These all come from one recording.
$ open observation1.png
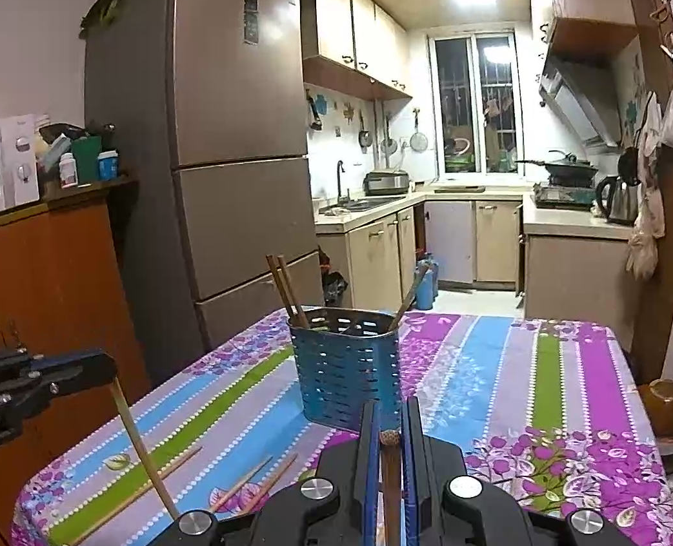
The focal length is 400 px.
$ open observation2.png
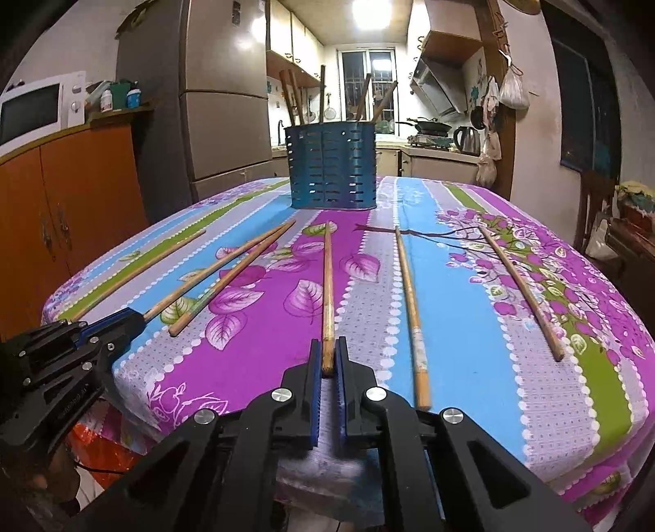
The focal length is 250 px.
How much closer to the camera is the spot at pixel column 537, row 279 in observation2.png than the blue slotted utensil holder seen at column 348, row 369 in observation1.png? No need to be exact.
284 mm

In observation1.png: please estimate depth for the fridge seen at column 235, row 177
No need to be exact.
1081 mm

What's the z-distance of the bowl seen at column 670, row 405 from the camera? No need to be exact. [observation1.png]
891 mm

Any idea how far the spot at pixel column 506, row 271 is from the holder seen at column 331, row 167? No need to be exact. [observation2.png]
281 mm

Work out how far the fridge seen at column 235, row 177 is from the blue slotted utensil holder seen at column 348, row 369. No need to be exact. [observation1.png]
790 mm

